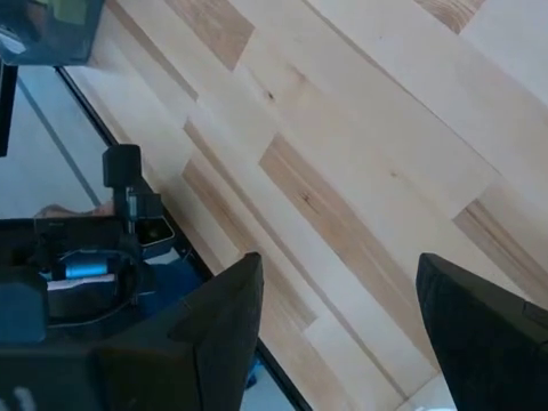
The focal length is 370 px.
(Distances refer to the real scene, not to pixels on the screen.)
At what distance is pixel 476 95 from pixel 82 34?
0.454 m

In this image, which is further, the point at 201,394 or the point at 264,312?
the point at 264,312

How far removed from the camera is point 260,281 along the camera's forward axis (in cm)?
9.9

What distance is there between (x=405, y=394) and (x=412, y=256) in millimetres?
118

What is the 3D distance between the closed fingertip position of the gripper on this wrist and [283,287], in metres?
0.251

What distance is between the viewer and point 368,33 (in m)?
0.257

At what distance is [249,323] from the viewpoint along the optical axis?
89mm

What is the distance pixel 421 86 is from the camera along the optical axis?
0.787 feet

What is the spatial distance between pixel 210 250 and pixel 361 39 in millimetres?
261

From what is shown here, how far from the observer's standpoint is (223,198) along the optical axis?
383 millimetres

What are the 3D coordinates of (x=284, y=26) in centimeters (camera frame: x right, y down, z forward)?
(0.9, -14.5, 30.0)

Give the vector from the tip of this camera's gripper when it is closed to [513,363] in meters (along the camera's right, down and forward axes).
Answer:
(0.022, 0.008, -0.047)

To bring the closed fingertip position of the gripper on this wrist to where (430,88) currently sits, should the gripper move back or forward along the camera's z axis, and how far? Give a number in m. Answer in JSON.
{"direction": "forward", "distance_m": 0.129}

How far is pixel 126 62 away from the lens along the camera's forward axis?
448mm

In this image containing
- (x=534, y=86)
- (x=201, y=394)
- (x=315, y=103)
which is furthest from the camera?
(x=315, y=103)

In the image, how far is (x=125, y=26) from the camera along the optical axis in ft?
1.433

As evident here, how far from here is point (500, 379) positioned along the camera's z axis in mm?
64

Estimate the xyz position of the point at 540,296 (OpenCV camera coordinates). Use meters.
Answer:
(0.167, 0.057, 0.215)

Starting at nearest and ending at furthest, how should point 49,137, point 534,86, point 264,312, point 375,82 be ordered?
point 534,86
point 375,82
point 264,312
point 49,137

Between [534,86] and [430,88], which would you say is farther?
[430,88]

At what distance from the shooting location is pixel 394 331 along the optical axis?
0.285 m

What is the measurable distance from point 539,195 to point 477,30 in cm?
10.7

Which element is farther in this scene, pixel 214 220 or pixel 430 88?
pixel 214 220

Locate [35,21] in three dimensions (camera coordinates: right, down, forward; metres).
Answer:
(-0.330, -0.257, 0.544)

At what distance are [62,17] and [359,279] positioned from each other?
433 millimetres

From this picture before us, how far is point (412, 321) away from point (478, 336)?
22.2cm

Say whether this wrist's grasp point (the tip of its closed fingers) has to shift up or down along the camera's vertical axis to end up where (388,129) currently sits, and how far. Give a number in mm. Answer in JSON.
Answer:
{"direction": "up", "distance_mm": 74}
